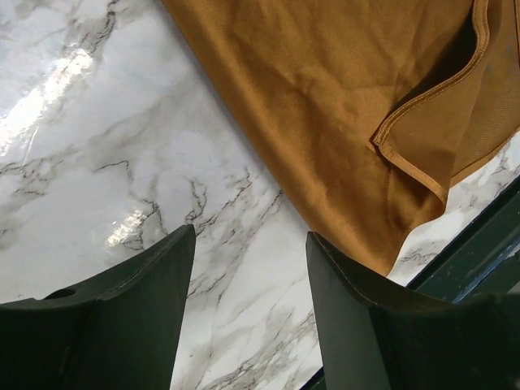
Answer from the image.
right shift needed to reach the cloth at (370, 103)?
Yep
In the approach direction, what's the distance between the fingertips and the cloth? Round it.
9 cm
